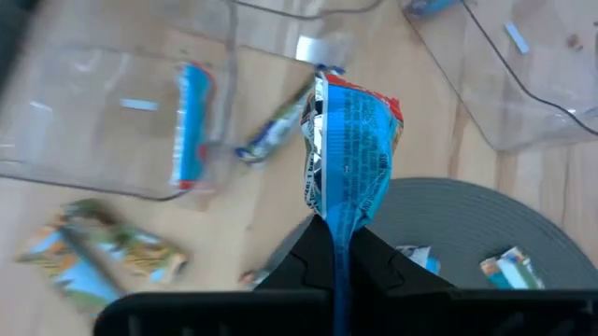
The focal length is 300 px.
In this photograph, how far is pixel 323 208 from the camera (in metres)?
0.092

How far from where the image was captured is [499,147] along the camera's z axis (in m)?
0.321

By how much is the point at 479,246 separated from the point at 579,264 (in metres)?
0.097

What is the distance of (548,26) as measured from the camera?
13.58 inches

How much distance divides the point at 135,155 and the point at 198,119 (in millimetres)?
84

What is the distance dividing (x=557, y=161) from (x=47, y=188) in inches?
21.57

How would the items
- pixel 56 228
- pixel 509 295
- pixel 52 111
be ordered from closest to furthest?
1. pixel 509 295
2. pixel 56 228
3. pixel 52 111

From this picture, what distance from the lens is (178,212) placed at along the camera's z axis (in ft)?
1.041

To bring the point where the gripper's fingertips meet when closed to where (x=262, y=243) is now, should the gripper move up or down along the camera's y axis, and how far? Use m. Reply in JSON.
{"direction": "down", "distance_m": 0.055}

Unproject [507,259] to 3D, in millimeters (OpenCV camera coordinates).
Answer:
(198, 85, 287)

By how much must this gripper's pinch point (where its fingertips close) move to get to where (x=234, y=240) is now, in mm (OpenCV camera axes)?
(-79, 53, 204)

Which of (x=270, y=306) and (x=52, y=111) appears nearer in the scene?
(x=270, y=306)

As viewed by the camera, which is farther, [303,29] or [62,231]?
[303,29]

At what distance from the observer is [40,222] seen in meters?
0.319

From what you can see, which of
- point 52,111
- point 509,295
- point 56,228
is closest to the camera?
point 509,295

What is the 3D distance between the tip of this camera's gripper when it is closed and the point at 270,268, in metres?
0.219

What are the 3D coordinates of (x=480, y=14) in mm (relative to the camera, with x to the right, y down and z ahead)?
(210, -183, 350)

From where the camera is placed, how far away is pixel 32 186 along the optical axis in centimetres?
32.5

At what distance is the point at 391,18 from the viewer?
35.2cm

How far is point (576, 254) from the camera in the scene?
0.980 feet

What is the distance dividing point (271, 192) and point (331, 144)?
229mm

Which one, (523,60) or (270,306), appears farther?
(523,60)

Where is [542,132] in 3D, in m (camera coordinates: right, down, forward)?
(0.260, -0.042, 0.323)

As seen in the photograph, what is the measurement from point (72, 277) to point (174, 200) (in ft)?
0.381

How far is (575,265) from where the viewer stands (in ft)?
0.974

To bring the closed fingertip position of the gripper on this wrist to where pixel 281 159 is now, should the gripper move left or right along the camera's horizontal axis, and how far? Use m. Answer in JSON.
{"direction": "left", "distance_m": 0.031}

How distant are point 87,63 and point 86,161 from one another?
4.62 inches
